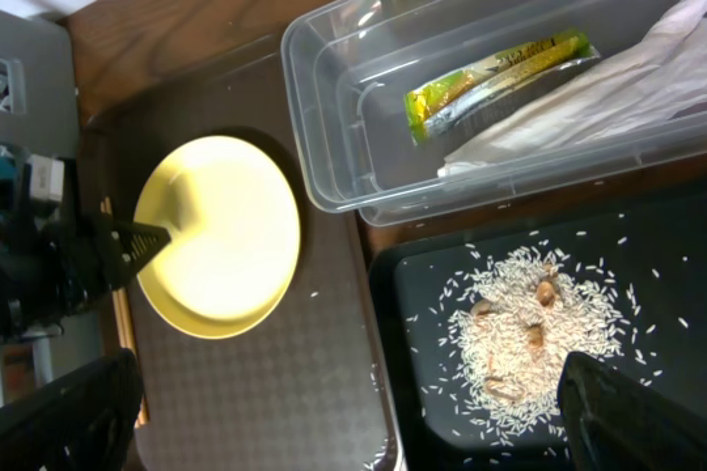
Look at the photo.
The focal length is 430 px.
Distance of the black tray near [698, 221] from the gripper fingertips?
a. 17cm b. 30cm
b.

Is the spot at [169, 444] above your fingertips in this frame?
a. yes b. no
b.

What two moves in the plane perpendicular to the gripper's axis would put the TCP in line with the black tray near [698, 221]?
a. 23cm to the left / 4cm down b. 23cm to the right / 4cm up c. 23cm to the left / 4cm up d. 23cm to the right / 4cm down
d.

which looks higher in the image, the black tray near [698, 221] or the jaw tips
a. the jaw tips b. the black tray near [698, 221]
b.

